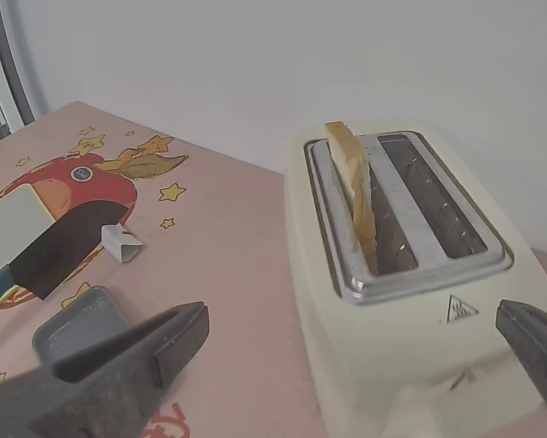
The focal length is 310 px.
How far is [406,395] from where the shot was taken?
0.110 metres

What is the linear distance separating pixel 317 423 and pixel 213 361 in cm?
10.8

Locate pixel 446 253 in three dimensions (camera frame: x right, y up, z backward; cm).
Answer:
(9.5, -2.3, -15.9)

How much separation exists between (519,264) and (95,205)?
51.1cm

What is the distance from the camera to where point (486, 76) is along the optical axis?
0.214m

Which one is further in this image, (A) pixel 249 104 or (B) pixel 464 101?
(A) pixel 249 104

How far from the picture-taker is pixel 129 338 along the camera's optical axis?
83mm

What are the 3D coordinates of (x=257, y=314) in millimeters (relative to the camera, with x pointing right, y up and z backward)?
(-18, -96, -321)

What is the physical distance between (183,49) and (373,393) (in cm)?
49.3

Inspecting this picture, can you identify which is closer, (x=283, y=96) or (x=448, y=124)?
(x=448, y=124)

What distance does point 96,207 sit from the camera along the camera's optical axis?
45.0cm

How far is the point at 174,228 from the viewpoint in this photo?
0.424m

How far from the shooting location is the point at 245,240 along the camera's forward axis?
1.289ft

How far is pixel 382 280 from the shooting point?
144 millimetres

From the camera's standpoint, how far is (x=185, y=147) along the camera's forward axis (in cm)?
57.0

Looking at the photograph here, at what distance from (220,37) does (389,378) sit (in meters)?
0.418

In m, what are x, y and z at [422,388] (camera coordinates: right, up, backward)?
(0.054, -0.070, -0.109)

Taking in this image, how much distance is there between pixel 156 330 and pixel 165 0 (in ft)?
1.601

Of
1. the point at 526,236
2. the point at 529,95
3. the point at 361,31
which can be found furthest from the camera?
the point at 526,236

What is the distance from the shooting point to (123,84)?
0.622 meters

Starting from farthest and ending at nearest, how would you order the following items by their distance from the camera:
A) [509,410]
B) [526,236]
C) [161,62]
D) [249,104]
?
[161,62] → [249,104] → [526,236] → [509,410]

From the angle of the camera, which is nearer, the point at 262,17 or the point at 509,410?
the point at 509,410
